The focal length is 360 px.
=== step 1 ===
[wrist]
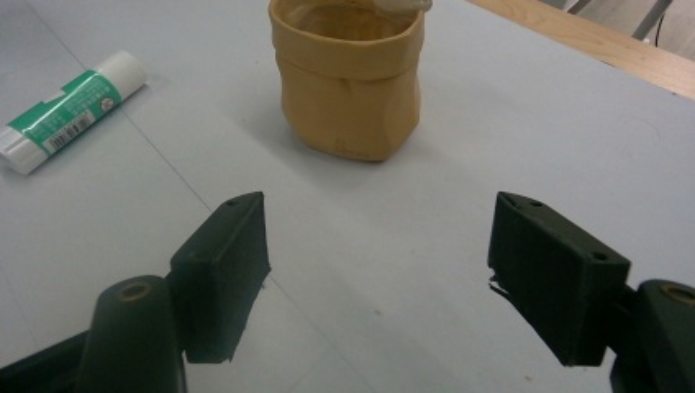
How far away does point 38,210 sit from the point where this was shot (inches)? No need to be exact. 8 inches.
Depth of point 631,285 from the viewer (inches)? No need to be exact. 7 inches.
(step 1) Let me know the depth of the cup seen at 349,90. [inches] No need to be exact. 7 inches.
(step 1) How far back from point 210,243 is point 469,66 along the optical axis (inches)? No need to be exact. 8 inches.
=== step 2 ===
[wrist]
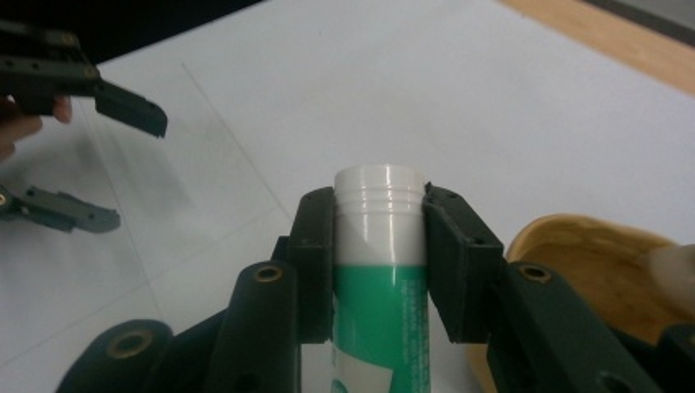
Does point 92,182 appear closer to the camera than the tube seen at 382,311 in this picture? Nope.
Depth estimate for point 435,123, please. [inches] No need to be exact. 11 inches.
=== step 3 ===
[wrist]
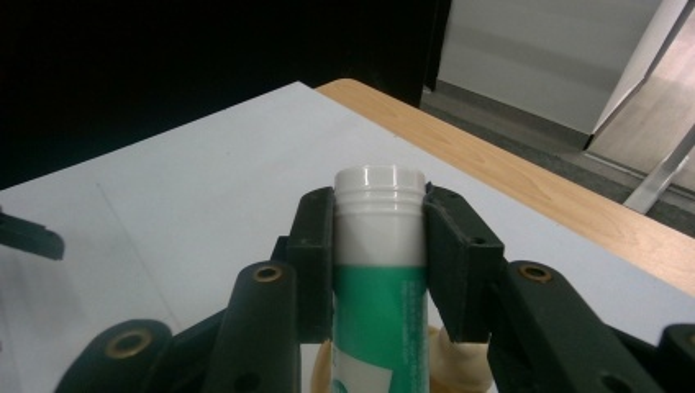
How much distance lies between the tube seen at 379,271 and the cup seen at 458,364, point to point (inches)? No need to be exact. 3 inches.
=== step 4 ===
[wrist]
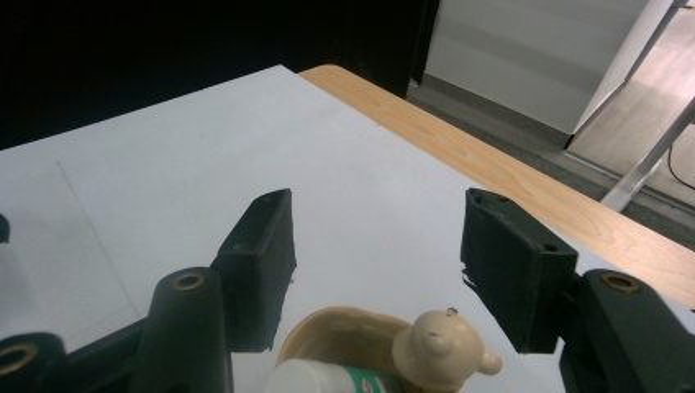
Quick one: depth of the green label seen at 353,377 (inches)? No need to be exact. 6 inches.
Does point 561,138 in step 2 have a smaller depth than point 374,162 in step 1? Nope.
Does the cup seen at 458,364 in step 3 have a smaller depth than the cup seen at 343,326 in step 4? Yep.
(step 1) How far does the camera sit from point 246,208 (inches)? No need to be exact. 4 inches.
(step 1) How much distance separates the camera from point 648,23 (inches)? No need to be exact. 48 inches.
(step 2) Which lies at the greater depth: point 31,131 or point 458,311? Point 31,131.
